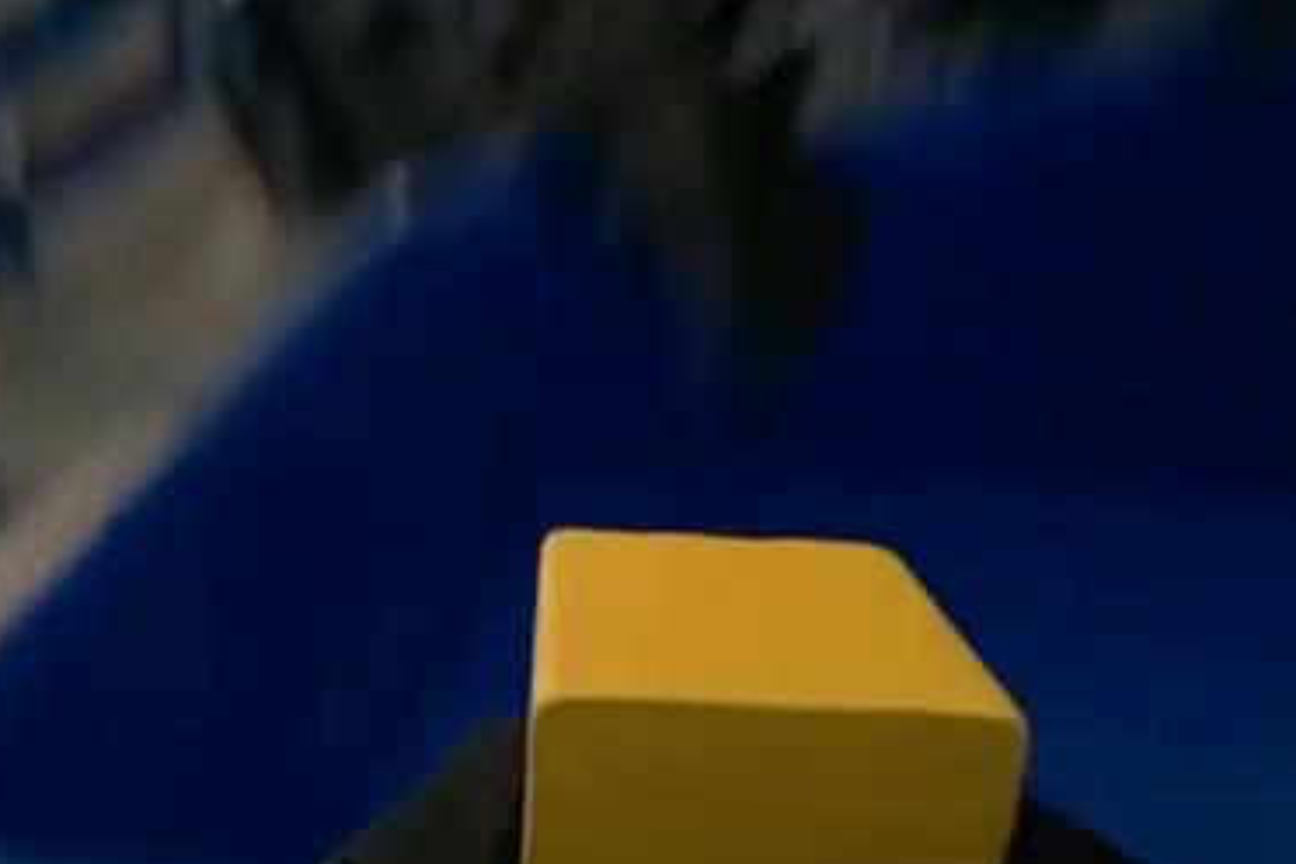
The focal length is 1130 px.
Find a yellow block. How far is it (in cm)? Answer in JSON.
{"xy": [775, 719], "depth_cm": 6.8}
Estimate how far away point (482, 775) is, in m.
0.090
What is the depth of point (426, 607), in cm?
60.5
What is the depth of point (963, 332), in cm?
50.8
